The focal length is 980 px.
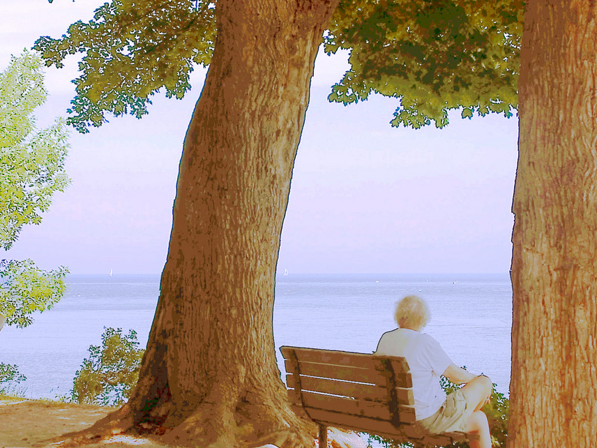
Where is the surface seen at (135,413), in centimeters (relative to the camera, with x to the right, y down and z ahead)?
(-148, 172, 885)

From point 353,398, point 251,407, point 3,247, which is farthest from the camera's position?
point 3,247

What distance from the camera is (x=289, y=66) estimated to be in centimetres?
896

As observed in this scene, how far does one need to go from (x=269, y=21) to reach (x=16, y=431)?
4671 millimetres

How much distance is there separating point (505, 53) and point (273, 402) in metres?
7.93

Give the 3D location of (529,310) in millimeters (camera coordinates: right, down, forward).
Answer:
(1129, 423, 4953)

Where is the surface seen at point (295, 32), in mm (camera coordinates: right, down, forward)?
(-29, -1770, 8978)

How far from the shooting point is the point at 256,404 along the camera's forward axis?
866 cm

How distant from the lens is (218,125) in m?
8.95

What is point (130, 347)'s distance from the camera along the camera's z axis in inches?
580

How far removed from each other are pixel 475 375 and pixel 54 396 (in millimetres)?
29162

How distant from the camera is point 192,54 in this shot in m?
15.6

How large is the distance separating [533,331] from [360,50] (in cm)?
1025

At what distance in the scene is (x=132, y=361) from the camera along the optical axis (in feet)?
47.3

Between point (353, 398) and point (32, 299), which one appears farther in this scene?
point (32, 299)

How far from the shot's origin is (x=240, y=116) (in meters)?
8.87

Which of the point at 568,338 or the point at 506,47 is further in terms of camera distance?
the point at 506,47

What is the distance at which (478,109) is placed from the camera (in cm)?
1593

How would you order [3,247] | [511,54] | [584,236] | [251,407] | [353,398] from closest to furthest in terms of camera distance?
[584,236] < [353,398] < [251,407] < [511,54] < [3,247]

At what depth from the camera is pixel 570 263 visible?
15.8 ft

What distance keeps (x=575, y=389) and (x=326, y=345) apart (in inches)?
2104

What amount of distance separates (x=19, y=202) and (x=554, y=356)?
1816 centimetres

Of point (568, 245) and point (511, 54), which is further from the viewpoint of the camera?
point (511, 54)
